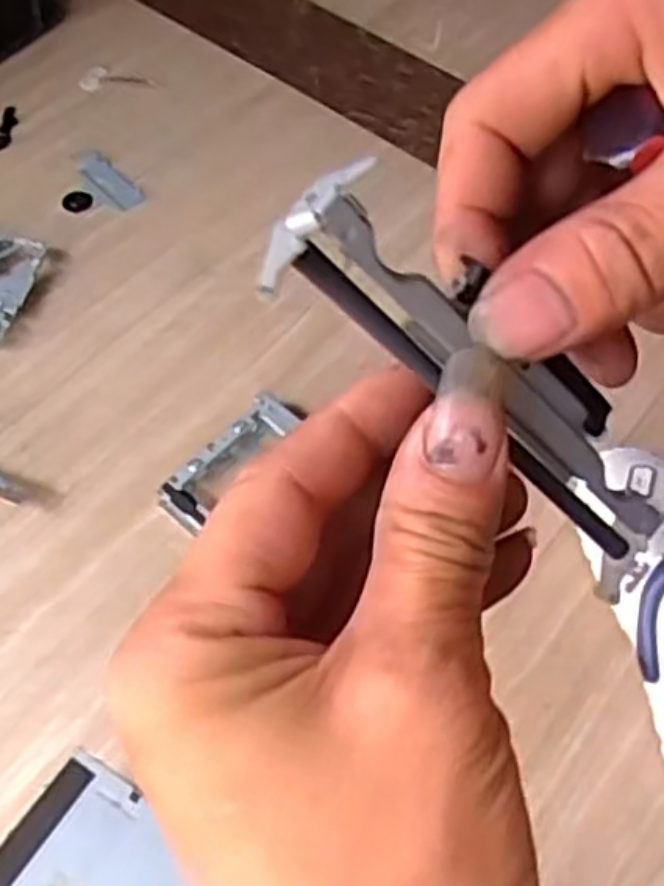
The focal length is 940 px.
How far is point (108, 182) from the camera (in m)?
1.01
